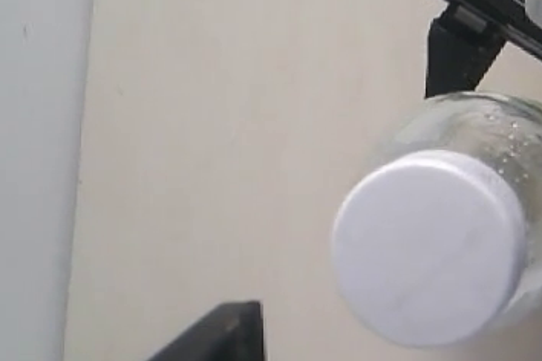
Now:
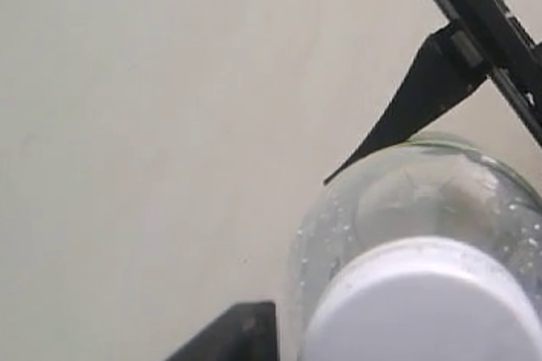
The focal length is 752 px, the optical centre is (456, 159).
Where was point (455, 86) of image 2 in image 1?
[468, 53]
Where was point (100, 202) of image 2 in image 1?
[255, 260]
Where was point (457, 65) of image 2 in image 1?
[464, 36]
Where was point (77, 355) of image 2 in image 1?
out of view
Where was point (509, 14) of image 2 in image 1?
out of view
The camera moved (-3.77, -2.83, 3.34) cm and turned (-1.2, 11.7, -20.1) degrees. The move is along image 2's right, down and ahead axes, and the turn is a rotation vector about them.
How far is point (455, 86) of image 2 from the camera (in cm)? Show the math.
Same point in image 1: (468, 53)
Lens distortion: small
Without the rotation = (468, 53) rotated by (1.2, -11.7, 20.1) degrees = (355, 19)
Parallax in x = 355 - 455 = -100 px
Pixels from centre = 355 - 456 = -101 px
Depth = (focal length × move right - pixels from centre × move ahead) / parallax = (752 × (-3.77) - (-101) × 3.34) / (-100) = (-2835.04 - (-337.34)) / (-100) = -2497.7 / (-100) = 25.0 cm
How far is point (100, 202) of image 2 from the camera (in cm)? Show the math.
Same point in image 1: (255, 260)
Lens distortion: small
Without the rotation = (255, 260) rotated by (1.2, -11.7, 20.1) degrees = (60, 143)
Parallax in y = 143 - 202 = -59 px
Pixels from centre = 143 - 159 = -16 px
Depth = (focal length × move down - pixels from centre × move ahead) / parallax = (752 × (-2.83) - (-16) × 3.34) / (-59) = (-2128.16 - (-53.44)) / (-59) = -2074.72 / (-59) = 35.2 cm
